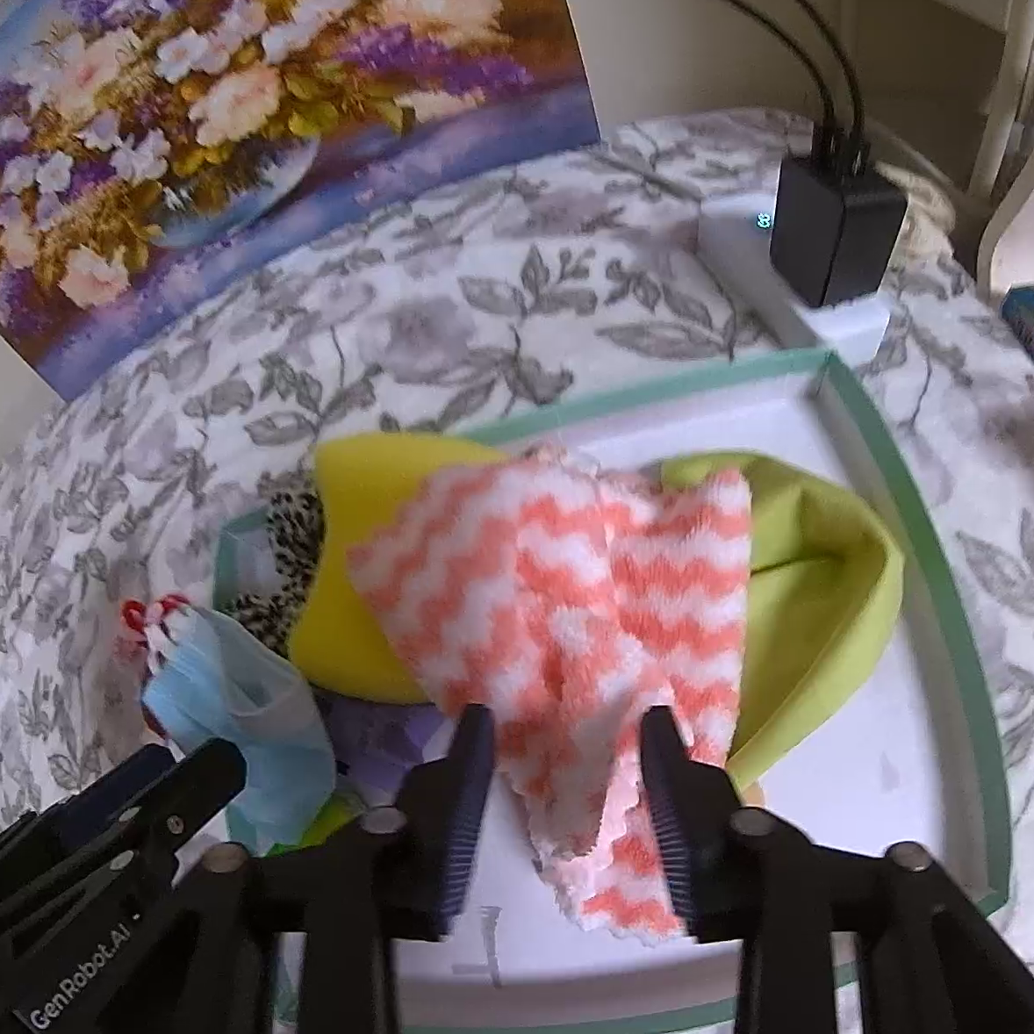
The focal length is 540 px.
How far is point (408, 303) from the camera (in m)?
0.285
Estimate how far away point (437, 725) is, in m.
0.191
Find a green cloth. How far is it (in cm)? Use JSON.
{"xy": [826, 563], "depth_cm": 16.0}
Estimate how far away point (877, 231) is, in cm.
15.5
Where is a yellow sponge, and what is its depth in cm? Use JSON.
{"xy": [368, 477], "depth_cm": 17.7}
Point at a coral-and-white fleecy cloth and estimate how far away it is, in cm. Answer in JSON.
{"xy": [549, 591], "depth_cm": 14.3}
